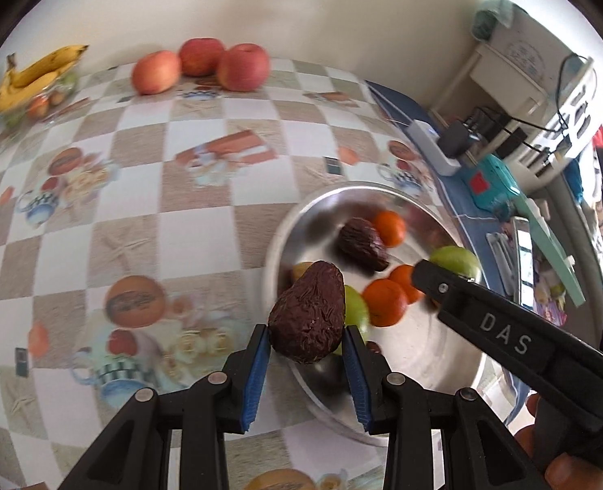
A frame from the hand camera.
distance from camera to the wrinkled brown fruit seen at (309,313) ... 106 mm
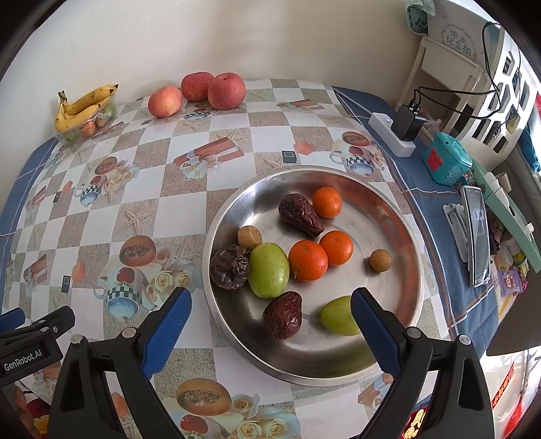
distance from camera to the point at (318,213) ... 229 mm
